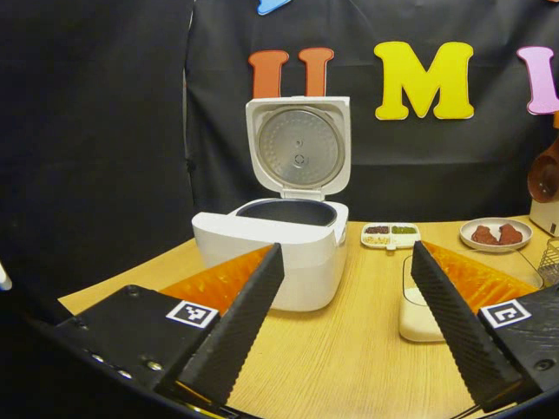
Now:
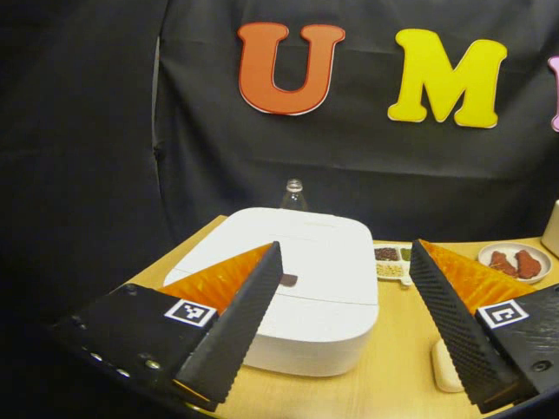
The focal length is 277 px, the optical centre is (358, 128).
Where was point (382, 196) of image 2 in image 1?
[376, 185]
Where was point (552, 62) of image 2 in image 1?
[521, 52]
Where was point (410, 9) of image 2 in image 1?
[384, 26]
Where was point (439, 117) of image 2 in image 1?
[420, 113]
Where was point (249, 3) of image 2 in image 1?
[254, 35]
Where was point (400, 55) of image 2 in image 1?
[380, 65]
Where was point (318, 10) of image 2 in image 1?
[310, 36]
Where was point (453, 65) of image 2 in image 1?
[426, 68]
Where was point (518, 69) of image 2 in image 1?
[488, 63]
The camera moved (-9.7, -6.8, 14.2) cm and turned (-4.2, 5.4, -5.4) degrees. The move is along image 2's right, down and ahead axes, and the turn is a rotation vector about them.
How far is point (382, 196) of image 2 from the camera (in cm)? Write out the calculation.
In image 1: (376, 185)
Lens distortion: too large to triangulate
Depth by eye ≈ 74.4 cm
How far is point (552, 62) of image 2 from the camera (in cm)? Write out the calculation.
In image 1: (521, 52)
Lens distortion: too large to triangulate
Depth by eye ≈ 68.5 cm
